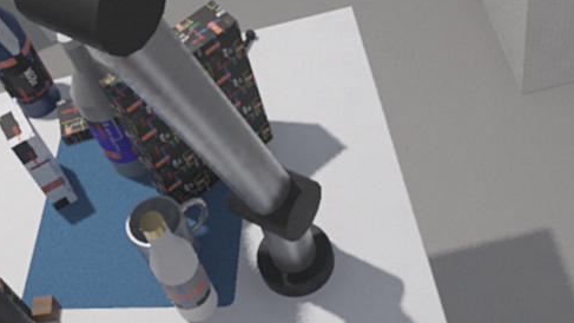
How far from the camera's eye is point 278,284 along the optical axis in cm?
127.7

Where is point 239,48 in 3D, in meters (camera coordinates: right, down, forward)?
(-0.065, -0.155, 1.271)

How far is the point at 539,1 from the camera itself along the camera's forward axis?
227.5cm

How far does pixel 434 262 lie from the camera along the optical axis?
2335 millimetres

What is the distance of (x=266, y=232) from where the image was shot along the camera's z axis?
1.199 meters

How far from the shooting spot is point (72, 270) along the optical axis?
138.4 centimetres

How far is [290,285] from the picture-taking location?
1.272 meters

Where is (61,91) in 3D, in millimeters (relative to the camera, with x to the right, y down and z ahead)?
(-389, -121, 1592)

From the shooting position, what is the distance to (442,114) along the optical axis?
258.2 centimetres

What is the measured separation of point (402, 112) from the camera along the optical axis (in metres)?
2.610

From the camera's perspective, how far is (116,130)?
1.360m
